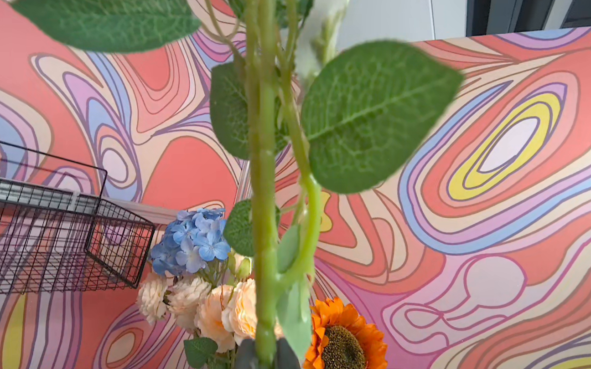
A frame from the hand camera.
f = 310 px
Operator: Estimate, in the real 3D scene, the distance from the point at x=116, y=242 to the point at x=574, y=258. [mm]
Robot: It comes to 812 mm.
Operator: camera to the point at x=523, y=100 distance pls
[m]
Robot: Estimated at 0.631 m.
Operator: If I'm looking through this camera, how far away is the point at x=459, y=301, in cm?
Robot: About 61.5 cm.
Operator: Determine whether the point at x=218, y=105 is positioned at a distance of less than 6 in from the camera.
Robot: yes
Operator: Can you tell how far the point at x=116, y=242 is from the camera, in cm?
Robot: About 56.6 cm from the camera.
